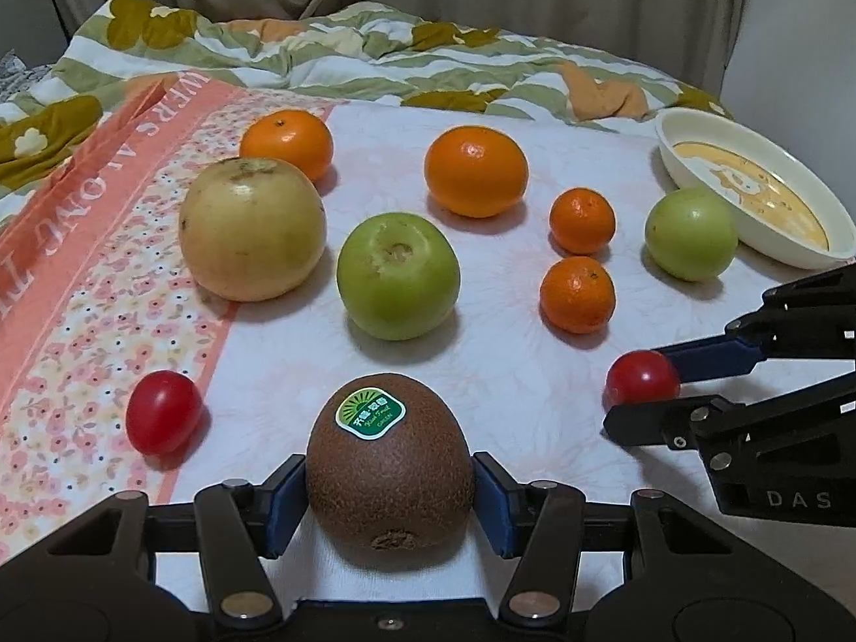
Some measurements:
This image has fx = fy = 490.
Suppose a detector swapped the horizontal pixel positions of the yellow pear-like fruit @ (252,228) and the brown kiwi @ (388,476), with x growing rightward. Would the x-value it gives the brown kiwi @ (388,476) be too large or too small? Answer: too small
Which sideways nudge to the brown kiwi @ (388,476) is the risky one with the yellow pear-like fruit @ (252,228) nearby, left or right from the camera's view? Answer: left
